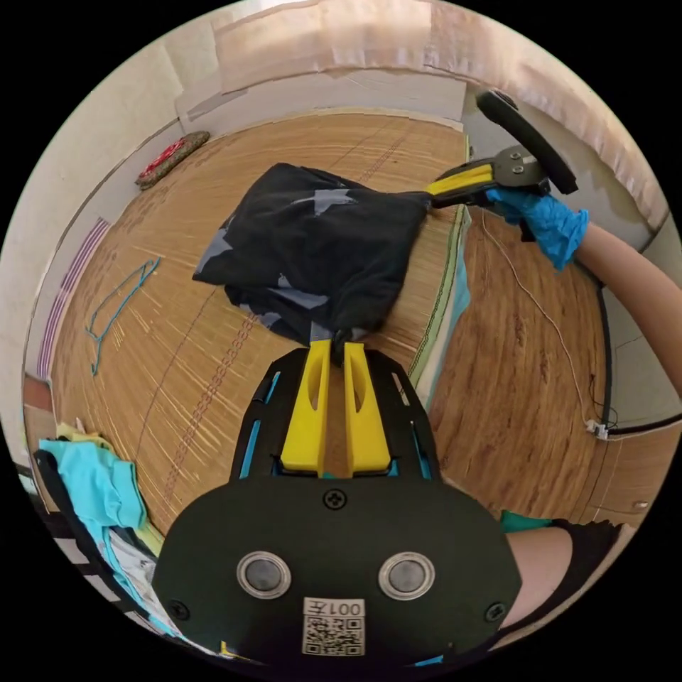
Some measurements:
> Is it the case that the spot at pixel (243, 363) lies farther from the camera than the spot at pixel (283, 420)? Yes or no?
yes
> How far back from the lens is the spot at pixel (429, 463) in centimeters?
roughly 6.0 centimetres
> How far off is the spot at pixel (413, 341) from whoever took this picture in centimeters?
roughly 18.3 centimetres
> How much distance separates the camera from the spot at pixel (385, 431) in centimeters?
roughly 7.2 centimetres
> what is distance of the spot at pixel (405, 435) to the camera
Give it in centimeters.
roughly 7.0 centimetres
